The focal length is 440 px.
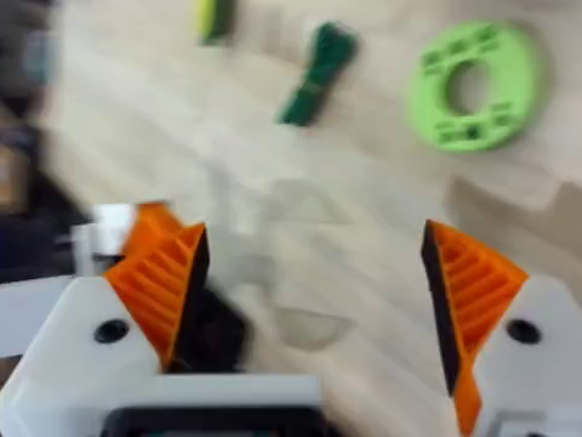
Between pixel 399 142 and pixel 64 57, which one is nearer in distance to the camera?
pixel 399 142

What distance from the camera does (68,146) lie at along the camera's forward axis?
819mm

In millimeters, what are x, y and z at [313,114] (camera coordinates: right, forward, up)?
(22, 422, 99)

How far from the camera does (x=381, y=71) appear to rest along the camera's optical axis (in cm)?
36.8

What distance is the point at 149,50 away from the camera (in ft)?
1.985

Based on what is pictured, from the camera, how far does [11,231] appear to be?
1008 millimetres

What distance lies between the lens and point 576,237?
289 millimetres

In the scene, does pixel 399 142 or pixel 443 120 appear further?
pixel 399 142

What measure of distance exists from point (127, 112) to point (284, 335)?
0.405 metres

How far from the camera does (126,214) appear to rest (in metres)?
0.337

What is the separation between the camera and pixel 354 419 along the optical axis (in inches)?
17.44

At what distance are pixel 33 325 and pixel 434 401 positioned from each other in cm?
33.5

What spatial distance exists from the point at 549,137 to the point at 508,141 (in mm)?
26

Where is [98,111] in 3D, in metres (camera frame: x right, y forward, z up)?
(-0.309, 0.722, 0.173)

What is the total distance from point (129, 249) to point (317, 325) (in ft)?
0.696

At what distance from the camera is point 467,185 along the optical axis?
332 millimetres

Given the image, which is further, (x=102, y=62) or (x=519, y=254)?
(x=102, y=62)

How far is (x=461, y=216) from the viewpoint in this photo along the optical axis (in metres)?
0.339

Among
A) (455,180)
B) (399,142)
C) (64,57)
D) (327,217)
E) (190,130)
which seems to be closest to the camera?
(455,180)

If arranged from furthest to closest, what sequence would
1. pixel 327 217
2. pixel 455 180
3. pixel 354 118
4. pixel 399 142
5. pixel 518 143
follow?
pixel 327 217
pixel 354 118
pixel 399 142
pixel 455 180
pixel 518 143

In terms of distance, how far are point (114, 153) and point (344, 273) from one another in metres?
0.458

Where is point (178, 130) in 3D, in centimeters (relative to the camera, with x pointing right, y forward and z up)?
(-14.5, 58.0, 11.4)

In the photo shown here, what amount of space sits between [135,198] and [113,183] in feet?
0.229
